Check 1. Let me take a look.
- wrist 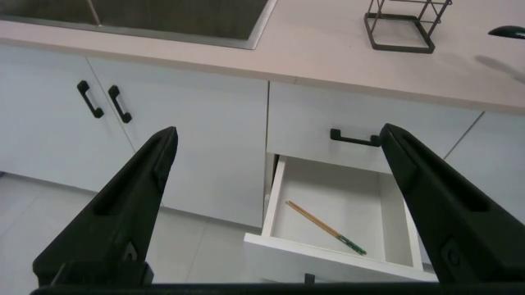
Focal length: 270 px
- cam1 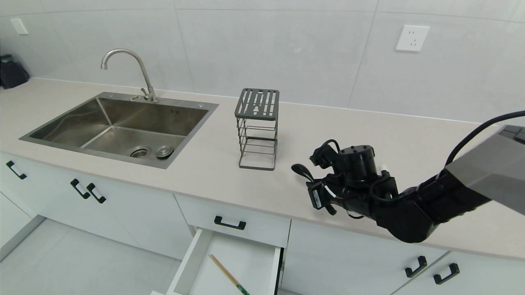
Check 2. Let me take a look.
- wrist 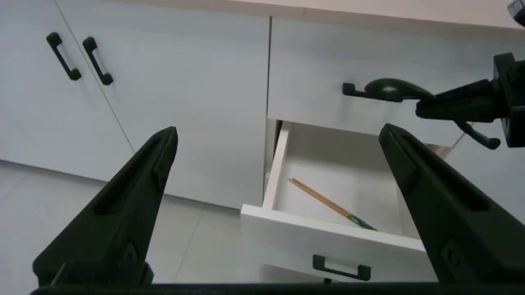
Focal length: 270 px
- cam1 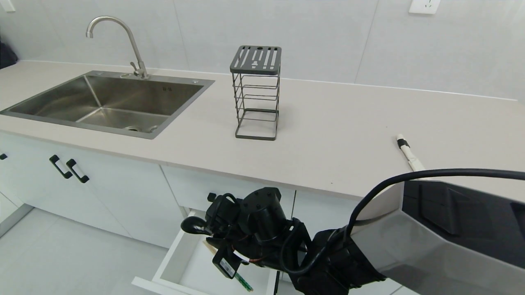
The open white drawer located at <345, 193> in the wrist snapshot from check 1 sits 791 millimeters from the camera.
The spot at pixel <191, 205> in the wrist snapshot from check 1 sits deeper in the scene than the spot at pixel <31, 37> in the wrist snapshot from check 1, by 405 millimeters.
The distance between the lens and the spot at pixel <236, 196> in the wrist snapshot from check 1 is 840 millimeters.
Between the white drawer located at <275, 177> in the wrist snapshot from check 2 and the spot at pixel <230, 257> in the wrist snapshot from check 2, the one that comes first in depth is the white drawer located at <275, 177> in the wrist snapshot from check 2.
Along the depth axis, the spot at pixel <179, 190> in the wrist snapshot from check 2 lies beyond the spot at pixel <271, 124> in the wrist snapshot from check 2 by 294 millimeters.
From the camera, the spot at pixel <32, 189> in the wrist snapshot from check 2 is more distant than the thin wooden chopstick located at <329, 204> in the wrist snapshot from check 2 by 436 millimeters.
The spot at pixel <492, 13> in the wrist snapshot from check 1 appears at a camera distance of 700 millimeters.
